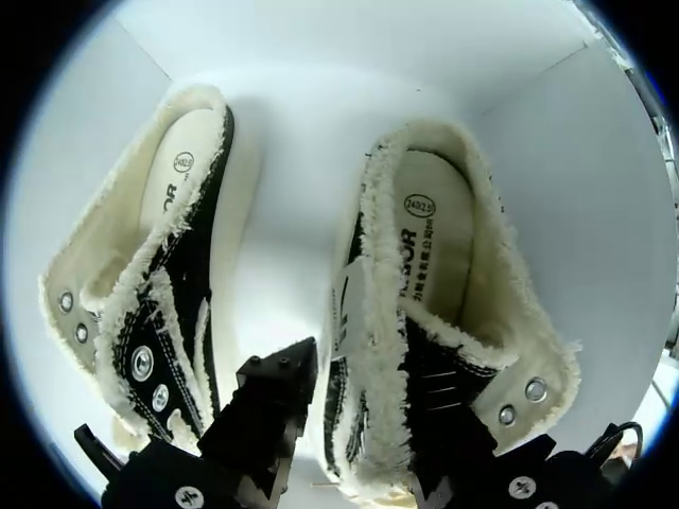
- For this image, determine the depth of point <505, 197>. Measure in cm. Return JSON.
- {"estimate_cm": 14.5}
- Estimate the distance that separates point <505, 197> and point <246, 234>. Measure in cm. Return JSON.
- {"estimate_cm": 19.4}
- Which lies at a shorter distance from the camera: point <514, 218> or point <268, 154>? Return JSON.
- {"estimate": "point <268, 154>"}
- Guess how far point <325, 232> is from the lens. Measure in cm. Return JSON.
- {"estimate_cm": 12.7}
- How far do you reckon point <342, 119> is from point <268, 154>, in cm? Return JSON.
- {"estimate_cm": 5.1}
- Measure how far point <325, 232> and point <254, 107> are from each other. Measure in cm. Return JSON.
- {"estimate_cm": 10.0}
- Is point <246, 234> less than 24 centimetres away from where the picture was taken? Return JSON.
- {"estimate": true}
